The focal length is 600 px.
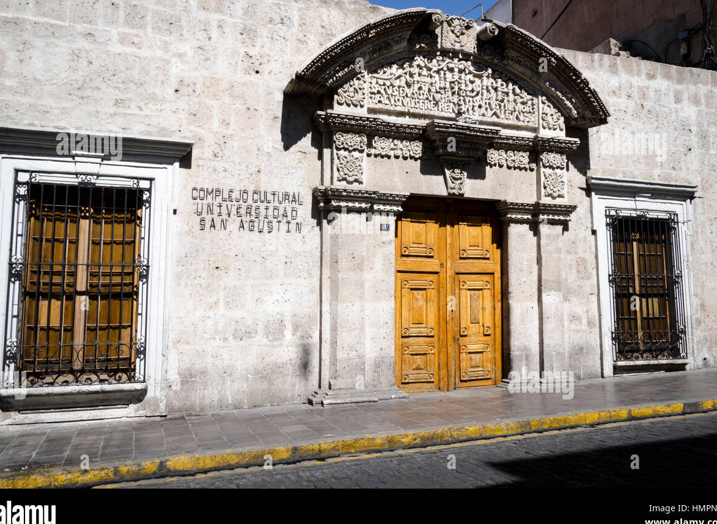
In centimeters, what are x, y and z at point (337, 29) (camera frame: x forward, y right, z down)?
(780, -27, -303)

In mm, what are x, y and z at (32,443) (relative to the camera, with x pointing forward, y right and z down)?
(5603, -3012, 1678)

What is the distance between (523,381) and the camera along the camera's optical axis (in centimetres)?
827

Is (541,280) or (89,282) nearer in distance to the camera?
(89,282)

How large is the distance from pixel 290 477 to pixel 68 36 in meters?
5.33

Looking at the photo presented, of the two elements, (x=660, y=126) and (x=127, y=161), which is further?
(x=660, y=126)

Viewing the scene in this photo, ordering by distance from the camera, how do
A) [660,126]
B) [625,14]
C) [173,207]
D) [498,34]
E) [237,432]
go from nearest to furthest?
[237,432] → [173,207] → [498,34] → [660,126] → [625,14]

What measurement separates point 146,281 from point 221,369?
1.32 meters

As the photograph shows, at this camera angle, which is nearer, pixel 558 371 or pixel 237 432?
pixel 237 432

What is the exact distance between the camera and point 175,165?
6930 millimetres

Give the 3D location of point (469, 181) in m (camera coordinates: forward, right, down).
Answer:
(8.25, 1.52, -1.11)

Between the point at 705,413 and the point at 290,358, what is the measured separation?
16.1ft

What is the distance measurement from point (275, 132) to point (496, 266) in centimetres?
363

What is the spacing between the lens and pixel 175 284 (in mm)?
6879

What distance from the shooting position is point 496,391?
8.18 metres

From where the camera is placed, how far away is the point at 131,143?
22.0 feet

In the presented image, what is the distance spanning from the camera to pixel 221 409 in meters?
6.97

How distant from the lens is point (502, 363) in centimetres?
857

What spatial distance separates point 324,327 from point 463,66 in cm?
406

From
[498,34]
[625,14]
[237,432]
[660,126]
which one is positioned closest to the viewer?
[237,432]

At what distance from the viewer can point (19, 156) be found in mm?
6388

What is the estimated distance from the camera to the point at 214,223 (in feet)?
23.2

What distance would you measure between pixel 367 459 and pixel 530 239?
14.9 ft
